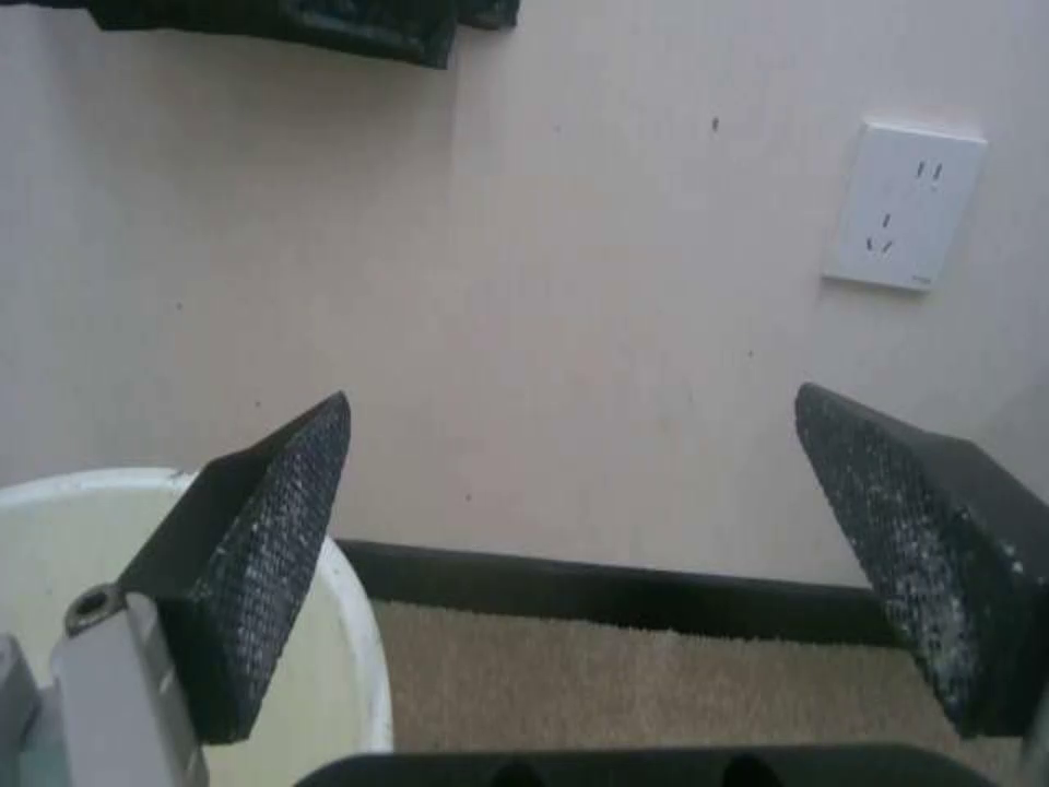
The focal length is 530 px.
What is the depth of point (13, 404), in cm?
48.2
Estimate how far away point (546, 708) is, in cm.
48.5
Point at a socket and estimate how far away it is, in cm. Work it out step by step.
Position in the image: (905, 204)
Edge pixels: (845, 189), (962, 220)
Span in the image = sqrt((962 - 845)^2 + (220 - 189)^2) = 121 px
Actual span ≈ 9.2 cm
Distance from the camera = focal length * actual span / span in the image = 530 * 9.2 / 121 = 40.3 cm
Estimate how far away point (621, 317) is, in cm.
42.8
